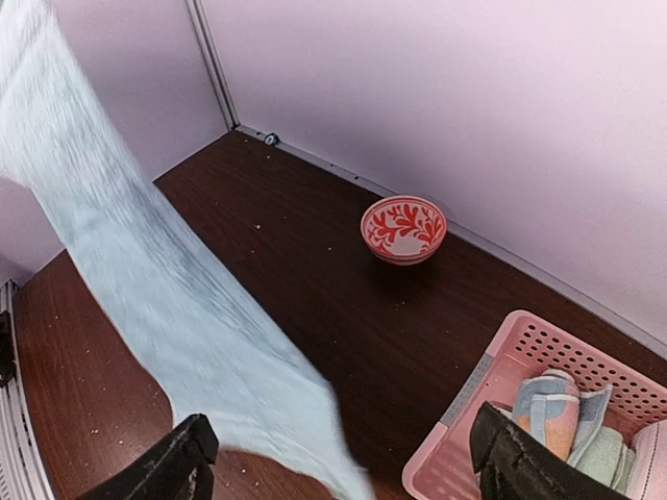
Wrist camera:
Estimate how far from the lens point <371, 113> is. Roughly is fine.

Approx. 21 in

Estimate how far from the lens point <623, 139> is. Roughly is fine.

Approx. 11 in

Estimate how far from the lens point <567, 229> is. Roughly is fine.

Approx. 15 in

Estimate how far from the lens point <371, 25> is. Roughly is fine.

Approx. 16 in

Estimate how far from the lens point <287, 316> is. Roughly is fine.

Approx. 18 in

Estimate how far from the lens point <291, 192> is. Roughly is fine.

Approx. 25 in

